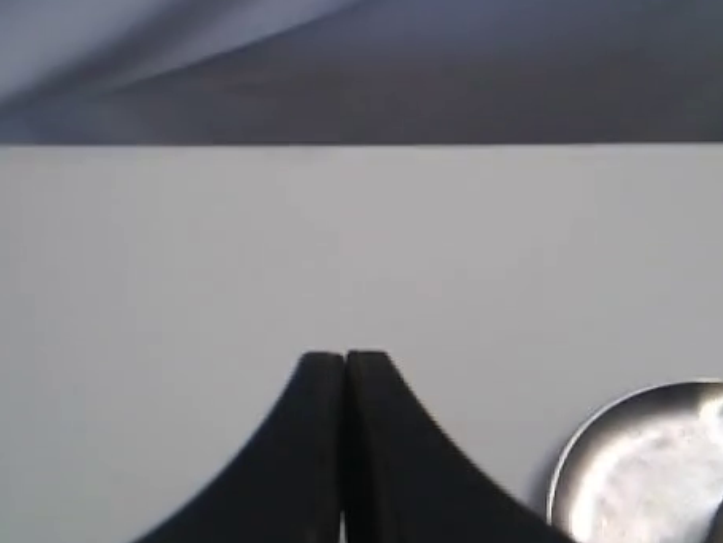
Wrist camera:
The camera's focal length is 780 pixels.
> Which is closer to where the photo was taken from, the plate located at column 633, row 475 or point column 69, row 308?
The plate located at column 633, row 475.
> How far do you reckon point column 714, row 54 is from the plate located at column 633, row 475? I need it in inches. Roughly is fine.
33 in.
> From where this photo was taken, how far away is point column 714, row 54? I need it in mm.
1127 mm.
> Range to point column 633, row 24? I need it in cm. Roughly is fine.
109 cm.
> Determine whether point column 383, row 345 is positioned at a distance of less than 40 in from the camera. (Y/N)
Y.
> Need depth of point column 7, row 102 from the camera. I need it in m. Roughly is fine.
1.10 m.
